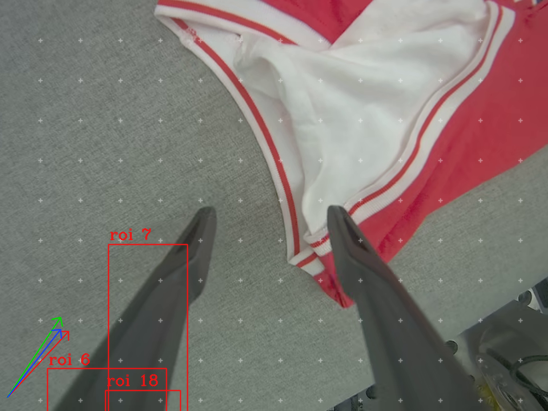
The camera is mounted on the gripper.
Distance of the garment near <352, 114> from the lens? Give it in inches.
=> Around 5.6 inches.
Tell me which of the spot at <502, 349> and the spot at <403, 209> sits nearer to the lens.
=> The spot at <403, 209>, it seems.
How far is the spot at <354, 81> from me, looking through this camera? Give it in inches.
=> 5.3 inches.
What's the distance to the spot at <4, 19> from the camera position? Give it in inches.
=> Roughly 5.2 inches from the viewpoint.
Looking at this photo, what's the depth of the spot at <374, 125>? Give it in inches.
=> The spot at <374, 125> sits about 5.7 inches away.
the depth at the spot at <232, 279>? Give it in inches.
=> 6.7 inches, roughly.
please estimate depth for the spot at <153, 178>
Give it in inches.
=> Looks like 5.9 inches.
